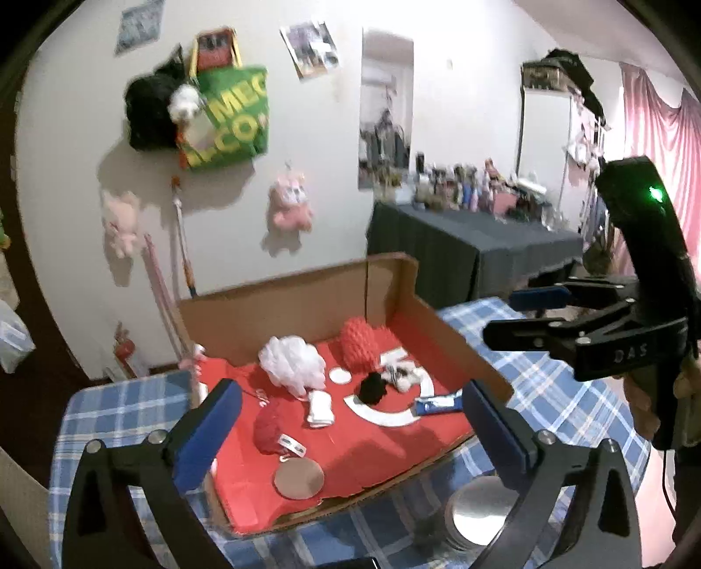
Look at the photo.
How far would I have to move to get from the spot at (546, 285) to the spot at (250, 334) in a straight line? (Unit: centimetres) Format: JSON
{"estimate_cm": 175.9}
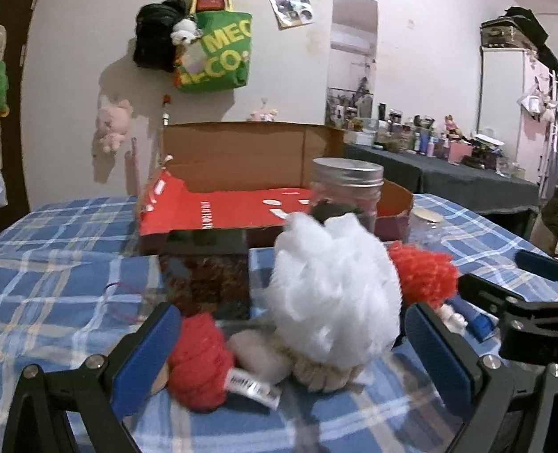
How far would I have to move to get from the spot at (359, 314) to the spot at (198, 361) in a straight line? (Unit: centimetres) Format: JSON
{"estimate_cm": 9.4}
